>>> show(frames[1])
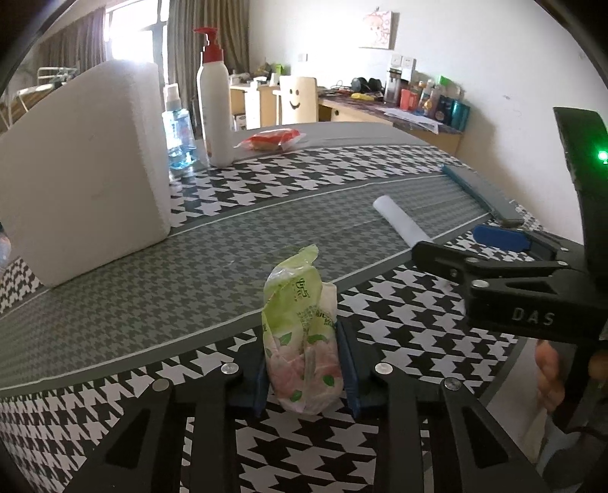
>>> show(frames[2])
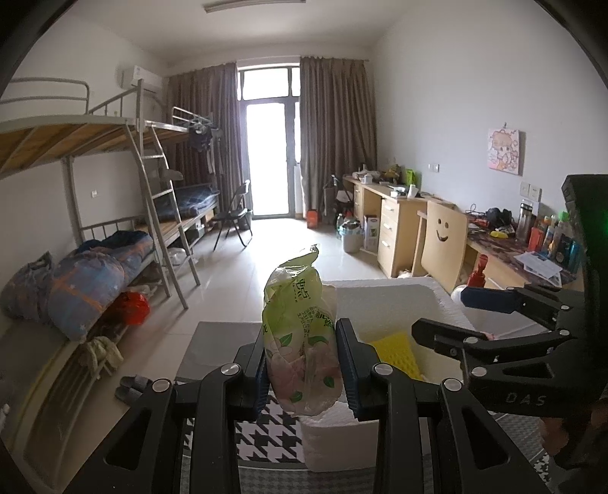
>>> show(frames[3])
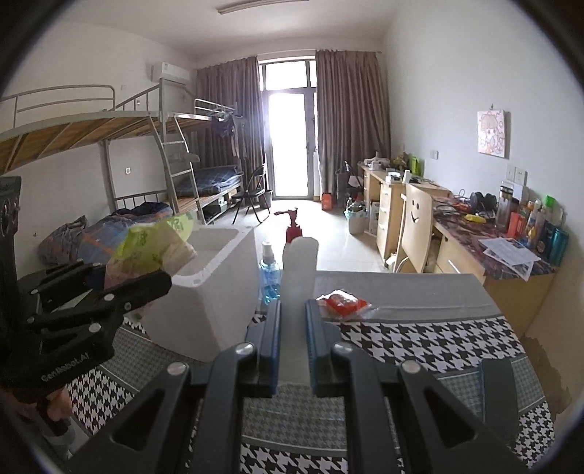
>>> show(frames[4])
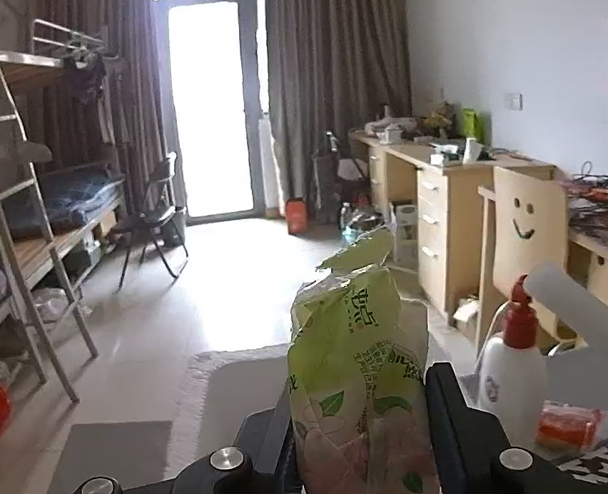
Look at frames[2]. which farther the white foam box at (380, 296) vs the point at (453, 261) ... The point at (453, 261)
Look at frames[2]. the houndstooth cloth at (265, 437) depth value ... 24 centimetres
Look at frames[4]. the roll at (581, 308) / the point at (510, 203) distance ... 115 centimetres
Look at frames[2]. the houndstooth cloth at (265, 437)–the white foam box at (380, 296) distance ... 23 centimetres
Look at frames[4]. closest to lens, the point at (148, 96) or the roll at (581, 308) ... The roll at (581, 308)
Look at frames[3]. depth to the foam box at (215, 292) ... 25 centimetres
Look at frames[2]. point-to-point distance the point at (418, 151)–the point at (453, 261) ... 168 centimetres
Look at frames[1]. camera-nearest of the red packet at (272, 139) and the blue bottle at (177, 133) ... The blue bottle
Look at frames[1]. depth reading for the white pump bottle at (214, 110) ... 22 centimetres
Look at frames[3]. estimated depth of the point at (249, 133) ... 332 centimetres
